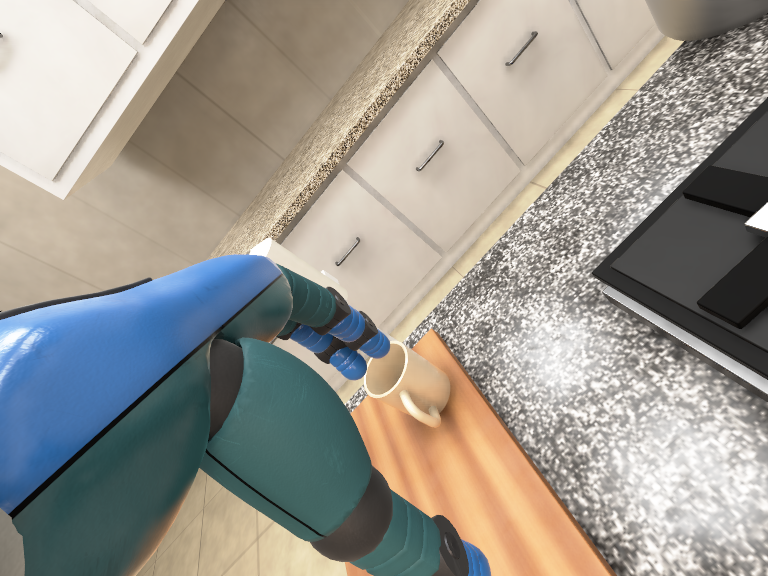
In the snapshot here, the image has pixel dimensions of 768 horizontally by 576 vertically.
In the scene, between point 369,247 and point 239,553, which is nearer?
point 369,247

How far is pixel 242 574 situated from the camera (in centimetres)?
214.1

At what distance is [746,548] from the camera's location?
11.16 inches

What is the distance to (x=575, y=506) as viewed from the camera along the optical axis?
0.372 m

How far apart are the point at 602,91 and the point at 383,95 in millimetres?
1157

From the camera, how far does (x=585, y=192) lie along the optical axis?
55.9 centimetres

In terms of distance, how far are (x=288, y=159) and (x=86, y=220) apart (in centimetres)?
120.8

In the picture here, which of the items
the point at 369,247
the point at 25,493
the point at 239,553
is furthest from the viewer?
the point at 239,553

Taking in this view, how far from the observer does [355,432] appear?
0.310 feet

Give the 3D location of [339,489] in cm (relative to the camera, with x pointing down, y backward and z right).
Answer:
(4.4, -8.7, -1.0)

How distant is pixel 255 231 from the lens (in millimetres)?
1964

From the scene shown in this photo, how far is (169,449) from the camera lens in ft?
0.204

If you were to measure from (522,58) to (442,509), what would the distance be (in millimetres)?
1937

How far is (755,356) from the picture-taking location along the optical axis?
309mm

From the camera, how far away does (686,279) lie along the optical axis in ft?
1.213

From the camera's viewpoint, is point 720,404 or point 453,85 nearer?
point 720,404

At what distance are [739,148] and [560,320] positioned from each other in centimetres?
24.1

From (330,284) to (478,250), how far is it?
136.2cm

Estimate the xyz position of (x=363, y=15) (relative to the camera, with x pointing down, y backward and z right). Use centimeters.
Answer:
(-152.0, -223.9, -11.4)

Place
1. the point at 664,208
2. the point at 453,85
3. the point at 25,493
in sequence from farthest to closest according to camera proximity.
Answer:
1. the point at 453,85
2. the point at 664,208
3. the point at 25,493

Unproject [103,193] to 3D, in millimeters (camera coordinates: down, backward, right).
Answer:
(-533, -2264, -1582)

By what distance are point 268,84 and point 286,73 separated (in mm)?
119

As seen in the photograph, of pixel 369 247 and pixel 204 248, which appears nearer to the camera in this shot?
pixel 369 247
